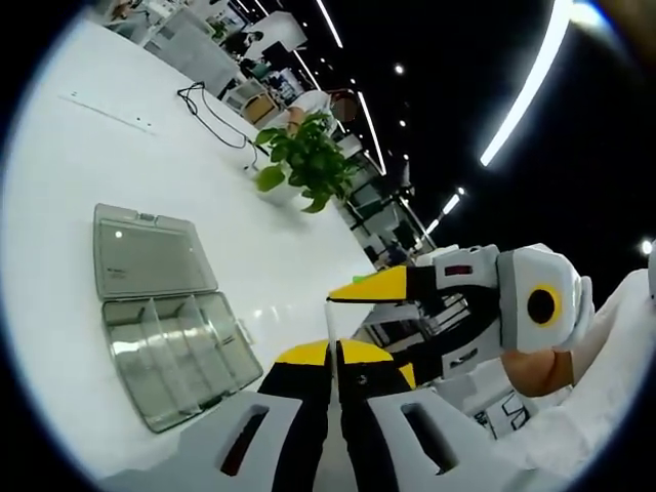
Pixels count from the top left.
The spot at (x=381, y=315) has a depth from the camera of 1.3 meters.
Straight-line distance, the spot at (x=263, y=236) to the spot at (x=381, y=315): 1.1 meters.
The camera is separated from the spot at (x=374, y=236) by 5.4 meters.
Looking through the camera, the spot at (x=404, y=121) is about 3.9 meters away.
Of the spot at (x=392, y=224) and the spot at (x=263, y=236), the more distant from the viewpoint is the spot at (x=392, y=224).
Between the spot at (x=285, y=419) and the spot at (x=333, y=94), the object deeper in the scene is the spot at (x=333, y=94).
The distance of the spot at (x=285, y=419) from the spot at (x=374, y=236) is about 5.4 meters.
